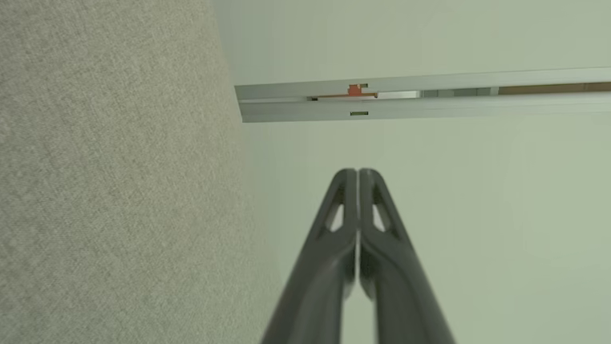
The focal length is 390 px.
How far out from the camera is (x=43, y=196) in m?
0.18

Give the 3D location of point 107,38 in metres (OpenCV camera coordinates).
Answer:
(-0.107, -0.073, 0.220)

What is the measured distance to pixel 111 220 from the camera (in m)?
0.22

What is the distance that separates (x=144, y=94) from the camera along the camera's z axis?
0.831ft

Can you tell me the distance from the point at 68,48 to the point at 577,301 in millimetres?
1178

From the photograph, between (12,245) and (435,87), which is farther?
(435,87)

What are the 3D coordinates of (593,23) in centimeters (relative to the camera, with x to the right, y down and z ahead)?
(47.3, -24.4, 58.0)

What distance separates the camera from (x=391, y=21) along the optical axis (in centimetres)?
64.4

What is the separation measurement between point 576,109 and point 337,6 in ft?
1.56

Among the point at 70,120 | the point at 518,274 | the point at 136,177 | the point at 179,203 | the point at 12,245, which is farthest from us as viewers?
the point at 518,274

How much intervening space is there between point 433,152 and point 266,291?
44.4 centimetres

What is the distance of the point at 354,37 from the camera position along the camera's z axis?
669 mm

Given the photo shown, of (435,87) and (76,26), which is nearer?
(76,26)

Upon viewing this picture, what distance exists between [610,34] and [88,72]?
0.74 metres

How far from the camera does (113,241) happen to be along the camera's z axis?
0.22 m

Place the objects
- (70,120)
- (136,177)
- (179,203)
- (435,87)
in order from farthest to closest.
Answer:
1. (435,87)
2. (179,203)
3. (136,177)
4. (70,120)

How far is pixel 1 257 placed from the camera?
0.16 metres

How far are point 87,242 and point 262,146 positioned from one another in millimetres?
612

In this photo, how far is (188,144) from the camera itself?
0.30 meters

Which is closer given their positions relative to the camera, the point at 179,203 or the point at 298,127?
the point at 179,203

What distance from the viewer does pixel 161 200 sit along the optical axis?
26.8cm

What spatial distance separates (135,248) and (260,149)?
1.899ft

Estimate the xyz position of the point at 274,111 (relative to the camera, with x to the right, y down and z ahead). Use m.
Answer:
(-0.056, -0.118, 0.768)
